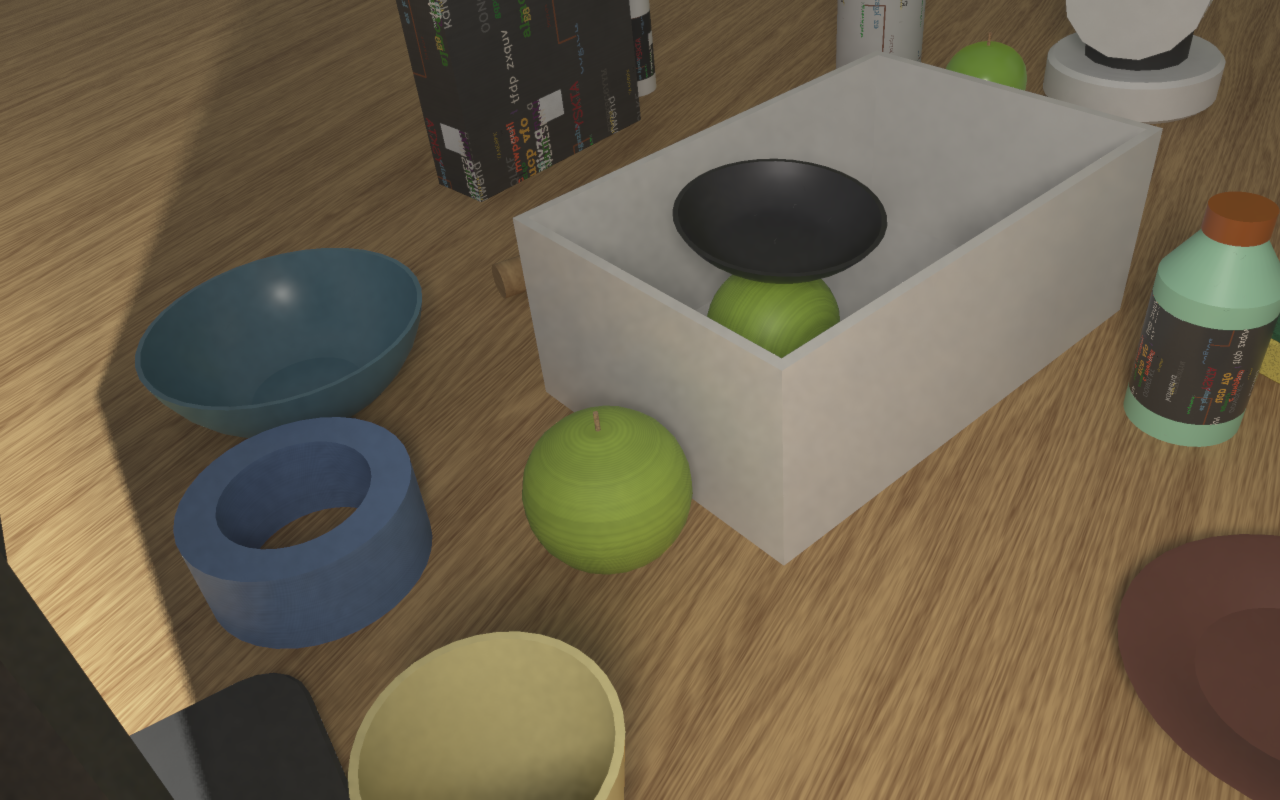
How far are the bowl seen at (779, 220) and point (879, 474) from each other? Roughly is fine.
About 16 centimeters apart.
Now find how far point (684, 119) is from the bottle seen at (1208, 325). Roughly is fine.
Around 53 centimeters, point to point.
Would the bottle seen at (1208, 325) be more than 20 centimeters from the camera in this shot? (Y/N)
Y
